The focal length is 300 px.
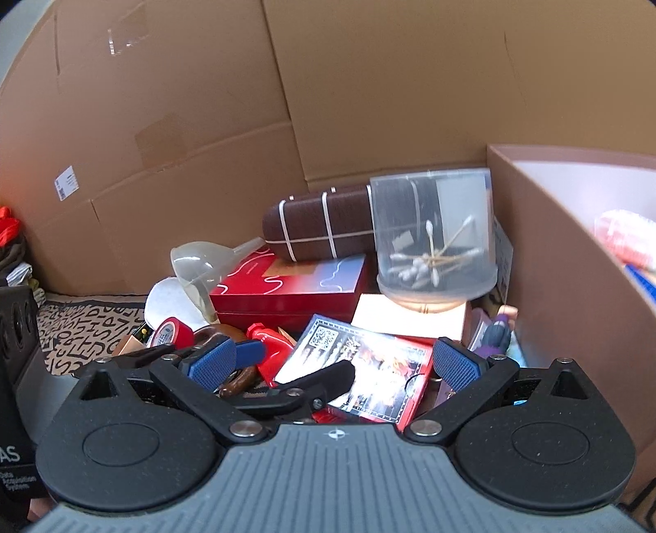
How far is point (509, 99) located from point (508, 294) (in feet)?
0.573

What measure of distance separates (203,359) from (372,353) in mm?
116

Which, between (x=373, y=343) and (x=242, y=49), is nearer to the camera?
(x=373, y=343)

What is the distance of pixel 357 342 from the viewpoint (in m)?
0.199

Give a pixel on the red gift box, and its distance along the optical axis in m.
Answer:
[287,287], 0.255 m

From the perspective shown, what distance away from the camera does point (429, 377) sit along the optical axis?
0.175m

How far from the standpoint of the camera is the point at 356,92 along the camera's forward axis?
0.803ft

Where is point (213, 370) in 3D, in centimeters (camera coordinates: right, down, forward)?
(-4.7, 4.0, 10.5)

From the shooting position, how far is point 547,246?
0.136 metres

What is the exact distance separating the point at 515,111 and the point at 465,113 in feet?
0.165

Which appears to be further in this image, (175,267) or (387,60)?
(175,267)

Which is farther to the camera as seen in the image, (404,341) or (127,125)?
(127,125)

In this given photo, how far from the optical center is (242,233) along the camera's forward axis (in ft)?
1.113

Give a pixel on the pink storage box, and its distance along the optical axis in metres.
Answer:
[574,287], 0.105 metres

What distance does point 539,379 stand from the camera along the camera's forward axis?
0.241ft

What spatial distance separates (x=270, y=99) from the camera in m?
0.262

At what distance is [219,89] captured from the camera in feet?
0.850

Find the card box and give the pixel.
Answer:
[361,369]

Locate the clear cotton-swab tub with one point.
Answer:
(435, 242)

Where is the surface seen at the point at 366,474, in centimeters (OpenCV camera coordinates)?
(0.5, 3.6, 4.4)

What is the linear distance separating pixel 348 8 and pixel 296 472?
0.307 m
